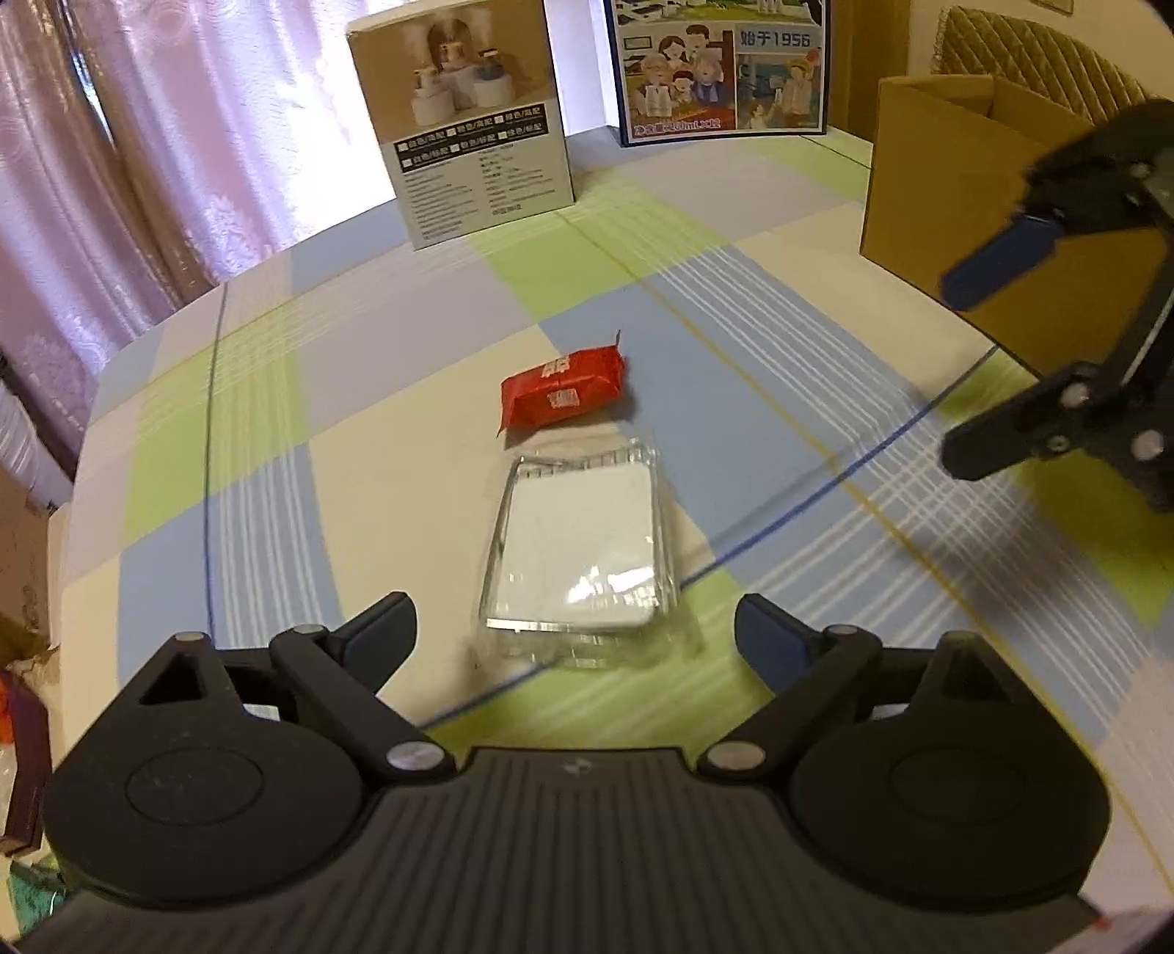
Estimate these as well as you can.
In real life, the red packet is about 59mm long.
The width across the red packet works out to 26mm.
In camera coordinates, the cardboard box at pixel <454, 78> has a depth of 290mm.
